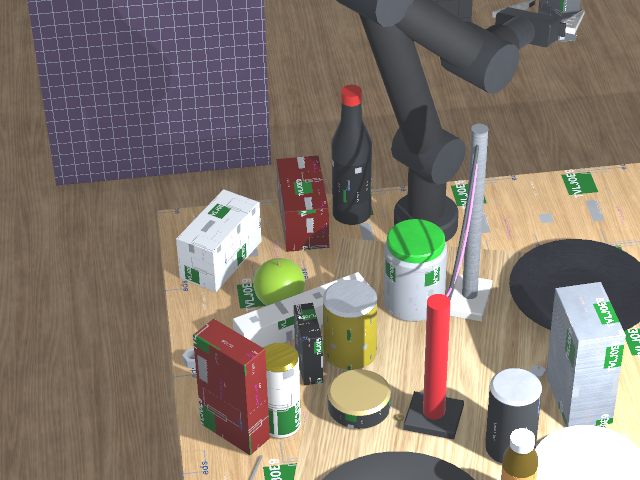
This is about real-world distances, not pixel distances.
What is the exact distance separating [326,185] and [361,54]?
528 millimetres

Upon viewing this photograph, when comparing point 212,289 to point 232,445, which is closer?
point 232,445

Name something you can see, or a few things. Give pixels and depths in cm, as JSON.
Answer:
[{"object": "jar", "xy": [413, 268], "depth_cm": 228.9}]

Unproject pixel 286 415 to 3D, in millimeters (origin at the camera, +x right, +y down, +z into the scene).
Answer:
(-44, 230, 2168)

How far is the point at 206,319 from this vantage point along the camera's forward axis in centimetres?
237.4

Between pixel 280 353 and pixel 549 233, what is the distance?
1.860 feet

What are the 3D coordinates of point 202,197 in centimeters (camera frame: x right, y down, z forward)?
(-26.7, -9.7, 376.2)

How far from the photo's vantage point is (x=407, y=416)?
86.85 inches

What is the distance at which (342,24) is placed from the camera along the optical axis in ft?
14.042

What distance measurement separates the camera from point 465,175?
3807mm

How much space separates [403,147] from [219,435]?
1.676 feet

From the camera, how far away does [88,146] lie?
3737 mm

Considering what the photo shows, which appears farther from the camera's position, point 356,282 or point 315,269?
point 315,269

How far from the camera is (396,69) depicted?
2.228m

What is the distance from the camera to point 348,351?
2.263m

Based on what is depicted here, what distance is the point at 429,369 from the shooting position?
2143 millimetres

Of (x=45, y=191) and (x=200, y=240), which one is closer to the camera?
(x=200, y=240)

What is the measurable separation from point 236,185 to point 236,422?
5.509 ft
